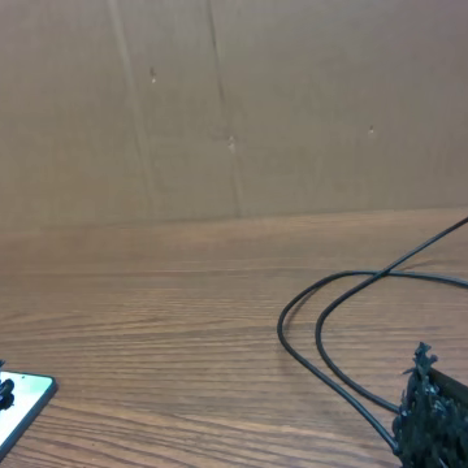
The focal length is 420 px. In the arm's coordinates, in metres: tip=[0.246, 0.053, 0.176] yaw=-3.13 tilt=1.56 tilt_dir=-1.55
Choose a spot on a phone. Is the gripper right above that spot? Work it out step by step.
Phone: pixel (34, 388)
Where the gripper would land: below the image
Gap right in the image ≈ -0.188 m
Gap up in the image ≈ 0.207 m
Image right, in the arm's axes = (cos(yaw), sin(yaw)) = (cos(-3.13), sin(-3.13)) = (-1.000, -0.012)
Image up, in the arm's axes = (-sin(yaw), cos(yaw)) = (0.012, -1.000)
Move = gap right * image right + gap up * image up = -0.188 * (-1.000, -0.012) + 0.207 * (0.012, -1.000) = (0.190, -0.205) m
Target = tip + move = (0.246, 0.053) + (0.190, -0.205) = (0.436, -0.152) m
Length of the move = sqrt(0.190^2 + (-0.205)^2) = 0.280 m
Lined up (within 0.02 m)? 0.280 >= 0.02, so no
